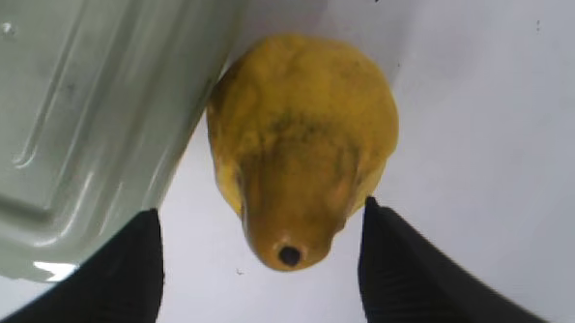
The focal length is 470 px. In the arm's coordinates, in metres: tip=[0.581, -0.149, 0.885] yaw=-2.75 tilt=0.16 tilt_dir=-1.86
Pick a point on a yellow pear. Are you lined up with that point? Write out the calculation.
Yellow pear: at (302, 121)
Going straight down, the gripper lands at: (259, 227)
Error right in the picture ~ 0.015 m
Error up in the picture ~ 0.024 m
Picture right, in the arm's axes = (cos(yaw), sin(yaw)) = (cos(-2.75), sin(-2.75)) = (-0.924, -0.382)
Picture up, in the arm's axes = (-sin(yaw), cos(yaw)) = (0.382, -0.924)
Move = error right * picture right + error up * picture up = 0.015 * (-0.924, -0.382) + 0.024 * (0.382, -0.924) = (-0.005, -0.028) m
Target = tip + move = (0.581, -0.149) + (-0.005, -0.028) = (0.576, -0.177) m
Distance to move = sqrt((-0.005)**2 + (-0.028)**2) = 0.028 m
Lined up (within 0.02 m)? 0.028 >= 0.02, so no
